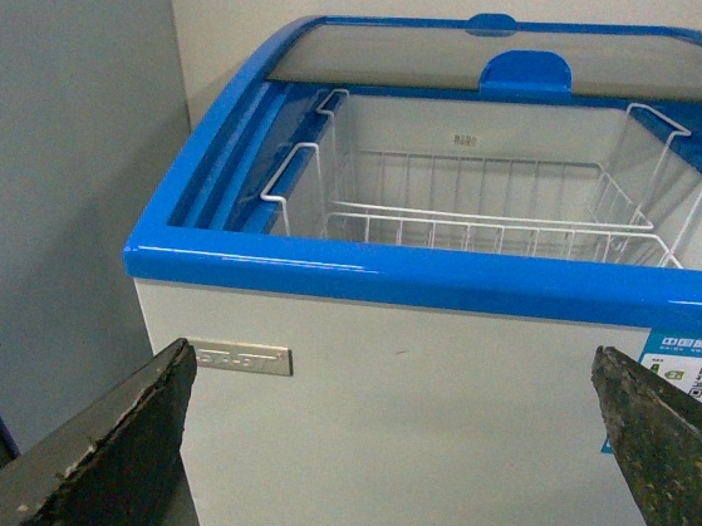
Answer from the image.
When pixel <632, 209> and the fridge located at <450, 387> are compared by distance to the camera, the closer is the fridge located at <450, 387>.
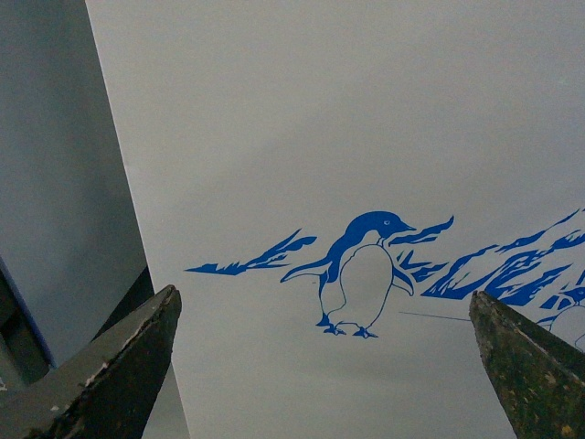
When pixel <314, 373> and pixel <322, 251> are compared by distance to the camera, the closer is pixel <322, 251>.
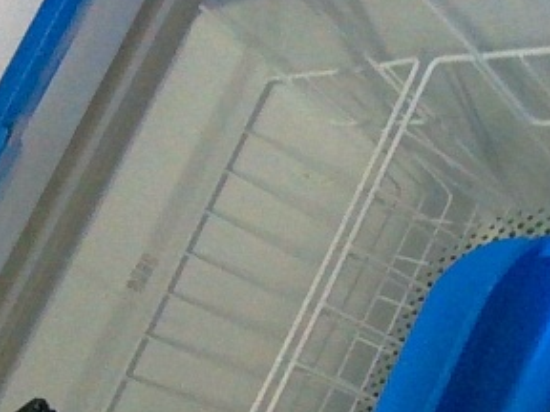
When pixel <285, 65> and the blue lid handle located at <486, 395> are compared by distance to the camera, the closer is the blue lid handle located at <486, 395>.
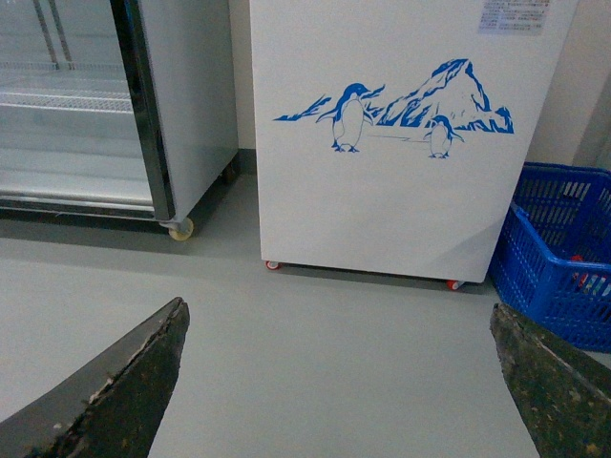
When pixel <268, 157> and pixel <91, 422> are compared by distance to the camera, the closer is pixel <91, 422>.
